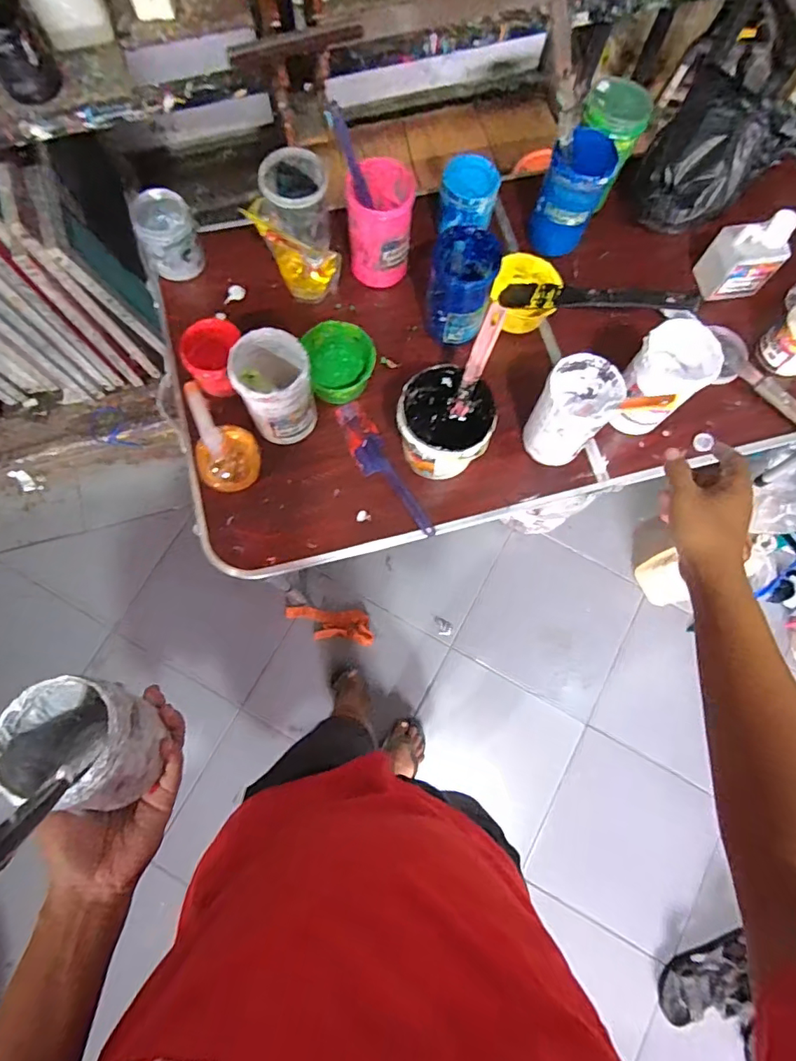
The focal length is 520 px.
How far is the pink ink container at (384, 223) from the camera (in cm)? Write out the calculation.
Edges: (380, 157), (380, 289)
Physical size ~ 20.6 cm
Apparent size = 289 - 157 = 132 px
Distance from the camera = focal length * physical size / apparent size = 520 * 20.6 / 132 = 81.2 cm
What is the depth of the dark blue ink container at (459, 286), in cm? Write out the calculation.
Edges: (471, 226), (447, 347)
Physical size ~ 18.3 cm
Apparent size = sqrt((471 - 447)**2 + (347 - 226)**2) = 123 px
Distance from the camera = focal length * physical size / apparent size = 520 * 18.3 / 123 = 77.4 cm
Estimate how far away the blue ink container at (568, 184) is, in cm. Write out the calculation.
Edges: (595, 130), (550, 259)
Physical size ~ 21.7 cm
Apparent size = sqrt((595 - 550)**2 + (259 - 130)**2) = 137 px
Distance from the camera = focal length * physical size / apparent size = 520 * 21.7 / 137 = 82.4 cm
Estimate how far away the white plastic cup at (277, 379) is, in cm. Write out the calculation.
Edges: (272, 327), (272, 444)
Physical size ~ 16.1 cm
Apparent size = 444 - 327 = 117 px
Distance from the camera = focal length * physical size / apparent size = 520 * 16.1 / 117 = 71.6 cm
